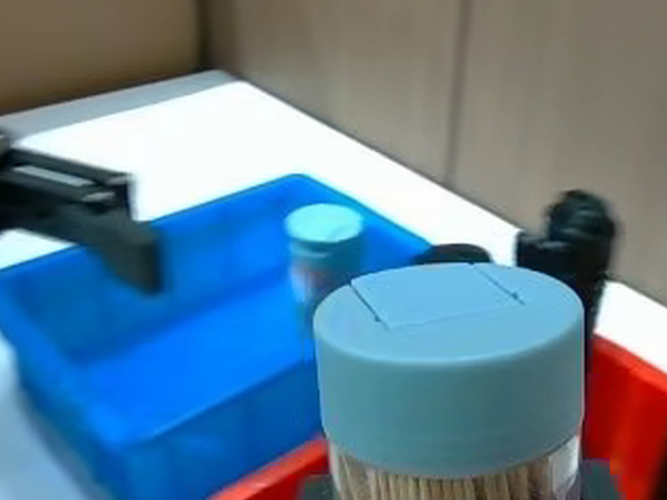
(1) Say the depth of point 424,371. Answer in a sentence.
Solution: The depth is 12.0 cm.
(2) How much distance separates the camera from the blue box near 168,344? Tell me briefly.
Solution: 56.5 cm.
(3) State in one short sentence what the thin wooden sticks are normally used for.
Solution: They are normally used for cleaning between teeth or picking up small bits of food.
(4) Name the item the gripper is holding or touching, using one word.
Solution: Container
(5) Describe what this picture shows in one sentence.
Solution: A close-up view shows a clear container of toothpicks with a grey-blue lid in front of a blue bin holding a similar container, with a red bin and black robotic parts nearby on a white table.
